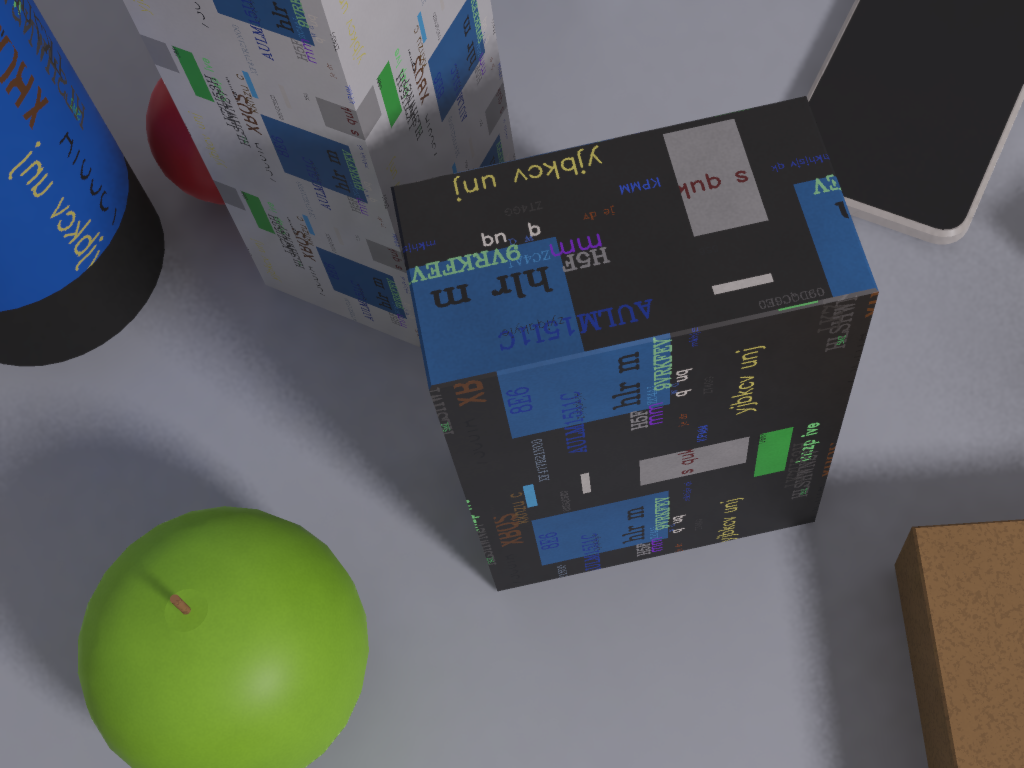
- the box near x=640, y=337 depth (from camera) (centimetres): 32
- pixel x=184, y=113 camera distance (centimetres): 42
- pixel x=350, y=719 distance from lens (centimetres): 44
- closest to lens, pixel x=934, y=198 or pixel x=299, y=578: pixel x=299, y=578
